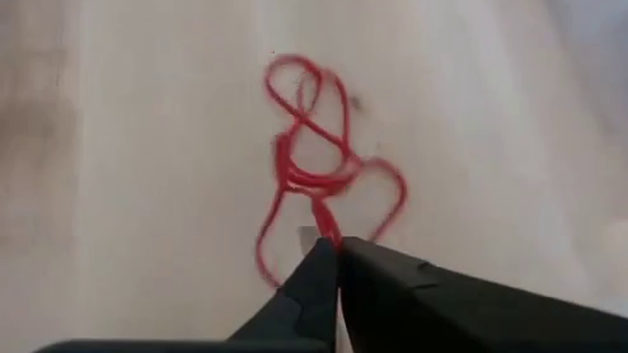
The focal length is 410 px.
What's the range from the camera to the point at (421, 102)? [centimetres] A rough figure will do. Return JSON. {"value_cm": 21}
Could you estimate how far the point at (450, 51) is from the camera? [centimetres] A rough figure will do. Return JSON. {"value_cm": 23}
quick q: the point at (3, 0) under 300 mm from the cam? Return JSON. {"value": true}
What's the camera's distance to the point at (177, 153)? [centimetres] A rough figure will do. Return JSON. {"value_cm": 18}
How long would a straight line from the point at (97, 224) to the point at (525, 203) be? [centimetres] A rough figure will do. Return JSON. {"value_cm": 19}
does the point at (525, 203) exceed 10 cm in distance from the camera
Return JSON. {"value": true}
